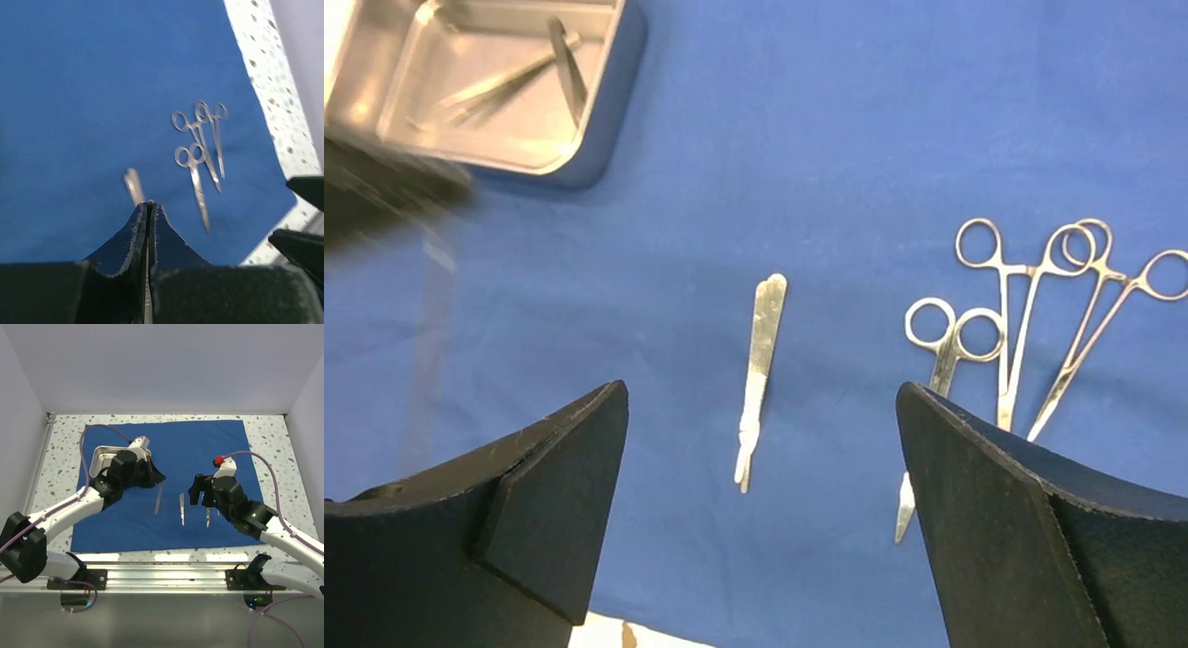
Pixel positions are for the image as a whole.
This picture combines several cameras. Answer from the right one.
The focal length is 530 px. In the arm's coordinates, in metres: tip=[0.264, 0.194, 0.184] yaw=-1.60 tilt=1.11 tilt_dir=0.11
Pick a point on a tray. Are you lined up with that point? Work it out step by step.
Tray: at (602, 150)
Going straight down, the gripper lands at: (841, 422)
Gap right in the image ≈ -0.154 m
Gap up in the image ≈ 0.183 m
Image right, in the arm's axes = (cos(yaw), sin(yaw)) = (cos(-1.60), sin(-1.60)) = (-0.029, -1.000)
Image up, in the arm's axes = (-sin(yaw), cos(yaw)) = (1.000, -0.029)
Move = gap right · image right + gap up · image up = -0.154 · (-0.029, -1.000) + 0.183 · (1.000, -0.029) = (0.187, 0.149) m
Target = tip + move = (0.264, 0.194) + (0.187, 0.149) = (0.451, 0.343) m
Length of the move = √(0.187² + 0.149²) = 0.239 m
Lined up (within 0.02 m)? 0.239 ≥ 0.02, so no
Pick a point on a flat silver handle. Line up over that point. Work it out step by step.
Flat silver handle: at (759, 366)
Going straight down, the gripper lands at: (841, 422)
Gap right in the image ≈ -0.047 m
Gap up in the image ≈ 0.033 m
Image right, in the arm's axes = (cos(yaw), sin(yaw)) = (cos(-1.60), sin(-1.60)) = (-0.029, -1.000)
Image up, in the arm's axes = (-sin(yaw), cos(yaw)) = (1.000, -0.029)
Move = gap right · image right + gap up · image up = -0.047 · (-0.029, -1.000) + 0.033 · (1.000, -0.029) = (0.034, 0.046) m
Target = tip + move = (0.264, 0.194) + (0.034, 0.046) = (0.298, 0.240) m
Length of the move = √(0.034² + 0.046²) = 0.057 m
Lined up already (within 0.02 m)? 0.057 ≥ 0.02, so no
